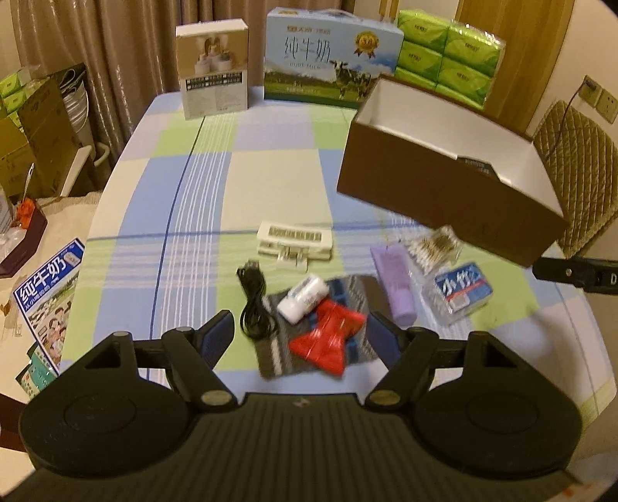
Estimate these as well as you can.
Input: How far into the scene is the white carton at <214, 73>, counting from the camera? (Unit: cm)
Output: 45.1
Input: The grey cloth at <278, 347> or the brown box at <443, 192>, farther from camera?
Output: brown box
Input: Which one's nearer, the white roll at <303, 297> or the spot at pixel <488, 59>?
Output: white roll at <303, 297>
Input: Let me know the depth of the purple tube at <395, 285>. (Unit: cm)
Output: 29.9
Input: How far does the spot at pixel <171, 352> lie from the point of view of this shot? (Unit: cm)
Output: 8.0
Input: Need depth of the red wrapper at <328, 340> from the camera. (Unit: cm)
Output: 23.3
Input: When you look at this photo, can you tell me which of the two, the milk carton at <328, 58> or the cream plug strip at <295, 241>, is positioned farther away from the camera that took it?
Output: milk carton
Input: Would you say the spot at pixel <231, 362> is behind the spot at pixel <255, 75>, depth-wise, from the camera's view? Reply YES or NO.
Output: NO
